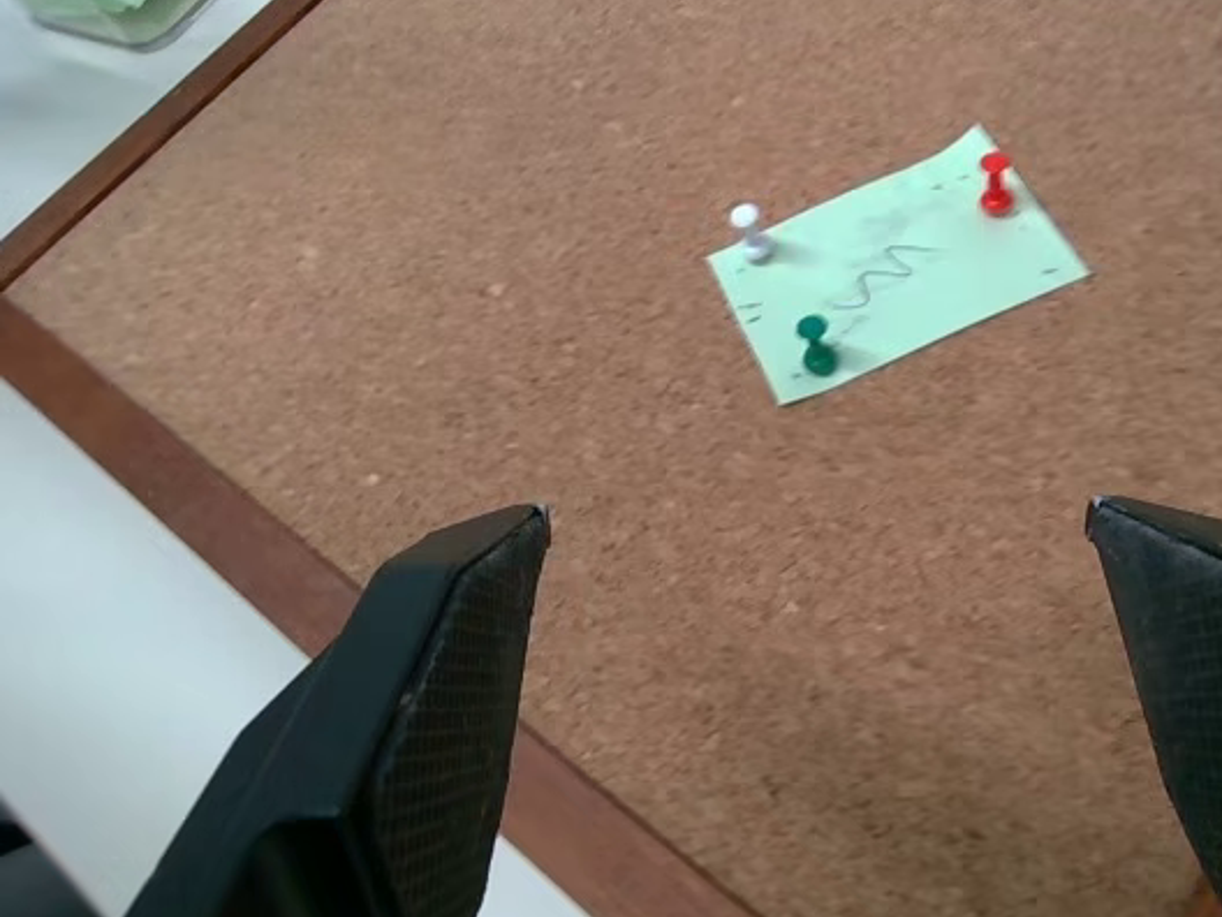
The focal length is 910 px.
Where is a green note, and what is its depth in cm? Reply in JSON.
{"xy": [903, 262], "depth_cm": 21.5}
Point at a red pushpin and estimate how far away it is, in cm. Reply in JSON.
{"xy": [996, 200], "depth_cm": 21.5}
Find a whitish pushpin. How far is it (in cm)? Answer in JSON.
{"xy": [757, 246], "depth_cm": 22.2}
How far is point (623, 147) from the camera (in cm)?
25.5
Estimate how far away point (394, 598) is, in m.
0.074
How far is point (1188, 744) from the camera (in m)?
0.084
